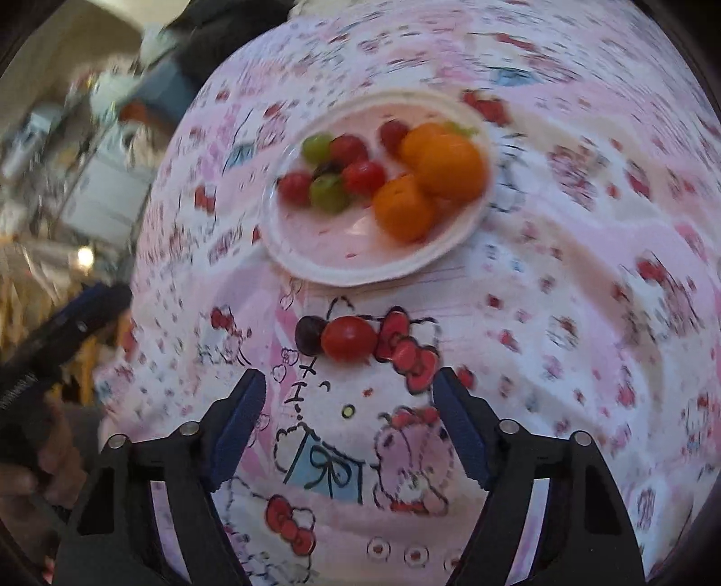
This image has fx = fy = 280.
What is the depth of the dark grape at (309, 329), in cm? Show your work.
True size ≈ 2.8 cm
Endpoints: (306, 356), (312, 315)
Apparent size = √((312 - 306)² + (356 - 315)²) = 41 px
Depth = focal length × true size / apparent size = 280 × 2.8 / 41 = 19.1 cm
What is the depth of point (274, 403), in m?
0.176
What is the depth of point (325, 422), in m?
0.153
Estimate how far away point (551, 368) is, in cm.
11.5
